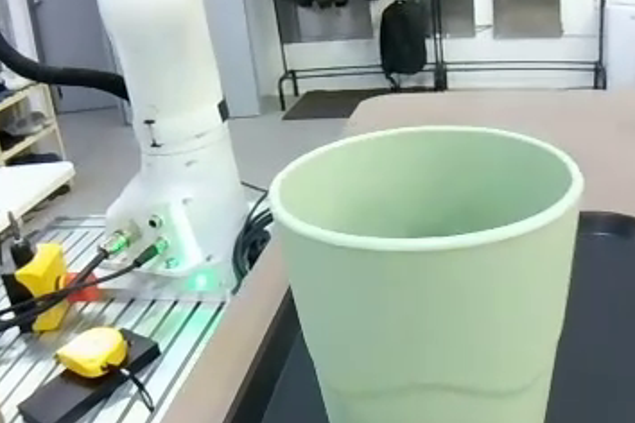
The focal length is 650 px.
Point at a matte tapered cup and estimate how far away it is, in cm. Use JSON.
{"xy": [469, 244], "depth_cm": 14.3}
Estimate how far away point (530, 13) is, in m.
3.768
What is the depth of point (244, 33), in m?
3.816
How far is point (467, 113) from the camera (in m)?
0.763
